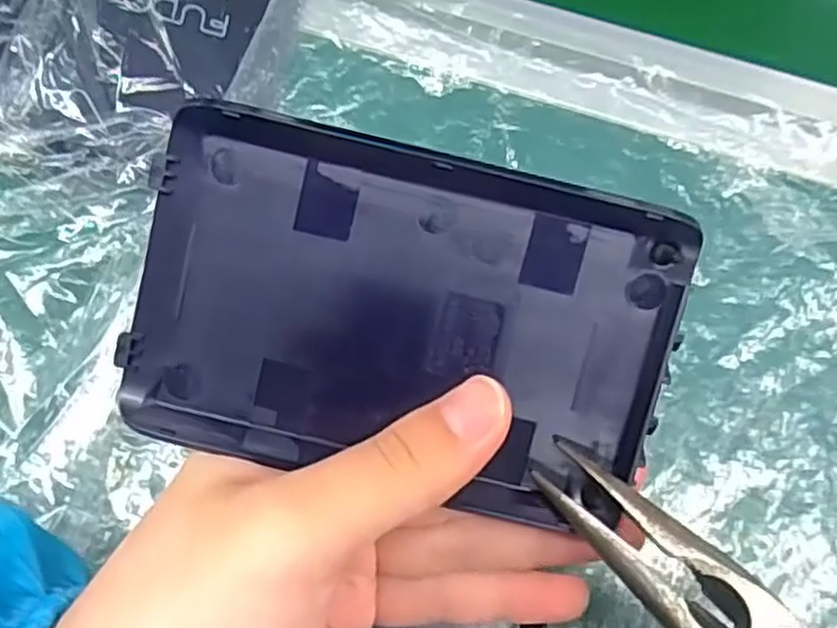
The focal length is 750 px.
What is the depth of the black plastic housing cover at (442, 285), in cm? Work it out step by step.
Opposite edges: (147, 255), (664, 381)
True span ≈ 11.2 cm
Span in pixels = √((664 - 147)² + (381 - 255)²) = 532 px
Distance from the camera = focal length · true span / span in pixels = 750 · 11.2 / 532 = 15.8 cm
